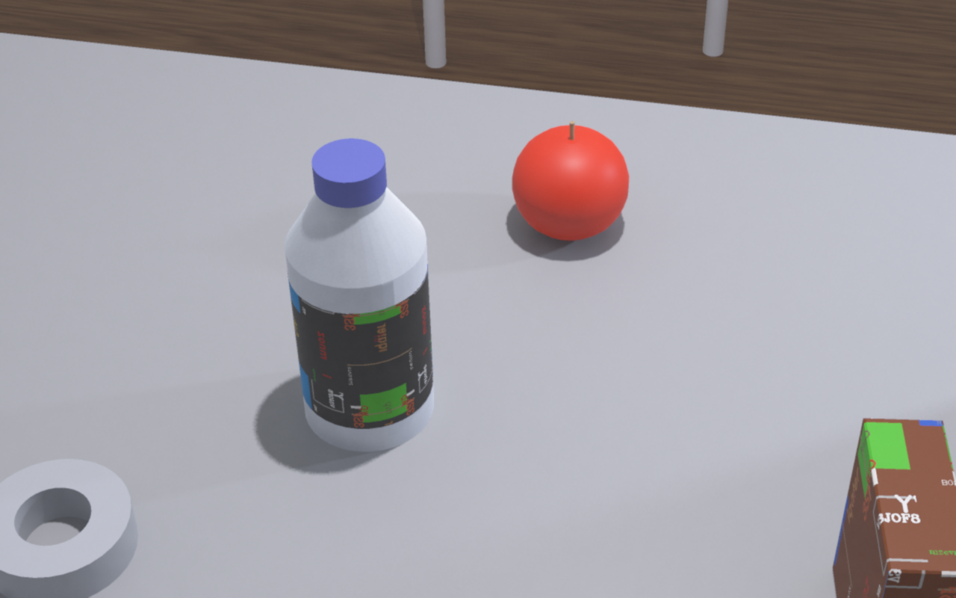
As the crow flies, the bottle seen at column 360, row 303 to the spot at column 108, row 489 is 136 mm.
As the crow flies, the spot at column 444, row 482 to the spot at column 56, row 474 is 168 mm.
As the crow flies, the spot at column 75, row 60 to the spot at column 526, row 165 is 321 mm.
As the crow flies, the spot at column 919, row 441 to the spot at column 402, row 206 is 230 mm.
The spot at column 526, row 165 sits 810 mm from the camera.
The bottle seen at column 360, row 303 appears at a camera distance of 668 mm.
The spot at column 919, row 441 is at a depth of 603 mm.
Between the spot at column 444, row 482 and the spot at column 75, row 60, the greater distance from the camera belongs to the spot at column 75, row 60.
